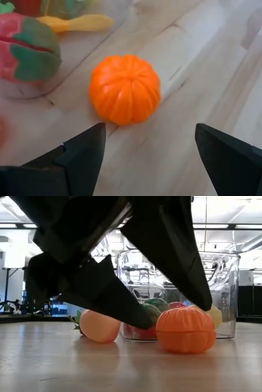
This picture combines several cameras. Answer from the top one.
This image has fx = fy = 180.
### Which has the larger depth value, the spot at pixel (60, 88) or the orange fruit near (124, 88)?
The spot at pixel (60, 88).

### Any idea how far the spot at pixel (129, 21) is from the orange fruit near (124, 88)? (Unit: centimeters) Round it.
Roughly 11 centimeters.

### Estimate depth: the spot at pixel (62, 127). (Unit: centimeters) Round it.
Roughly 13 centimeters.

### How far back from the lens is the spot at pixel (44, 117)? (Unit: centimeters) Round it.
Roughly 13 centimeters.

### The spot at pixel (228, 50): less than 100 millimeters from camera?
No.

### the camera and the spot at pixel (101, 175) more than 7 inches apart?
No.

